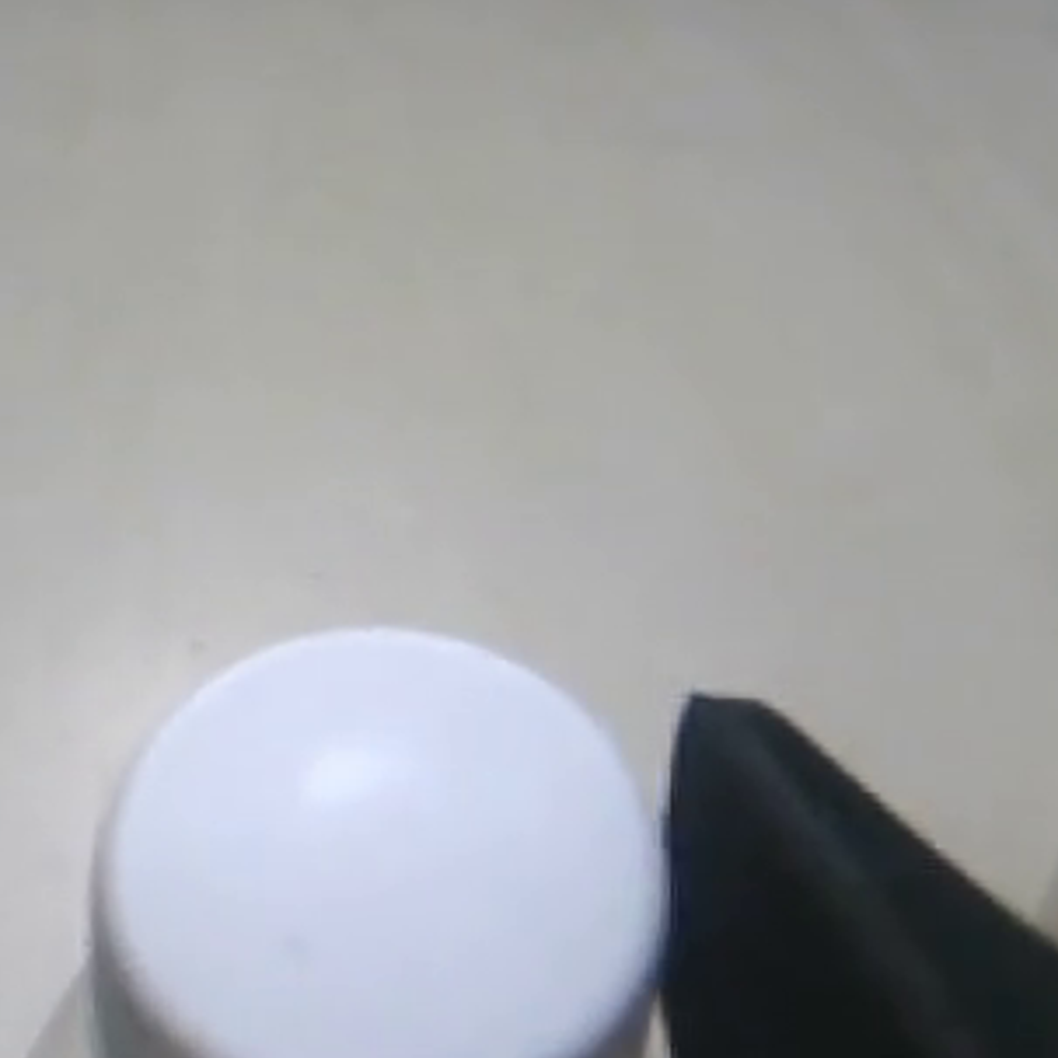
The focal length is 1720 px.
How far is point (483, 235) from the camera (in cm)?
42.1
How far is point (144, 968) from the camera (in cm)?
11.0
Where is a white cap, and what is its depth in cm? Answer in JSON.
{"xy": [375, 902], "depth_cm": 11.3}
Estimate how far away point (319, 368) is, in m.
0.383
